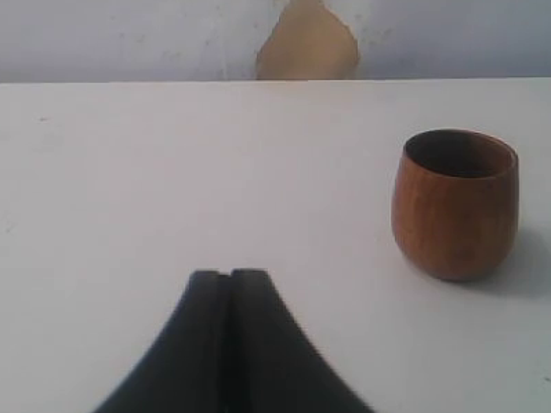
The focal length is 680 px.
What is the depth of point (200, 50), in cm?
71.6
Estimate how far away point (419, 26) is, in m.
0.682
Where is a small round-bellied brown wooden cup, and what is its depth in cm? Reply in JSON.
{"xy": [455, 205], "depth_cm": 38.0}
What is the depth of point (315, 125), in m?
0.610
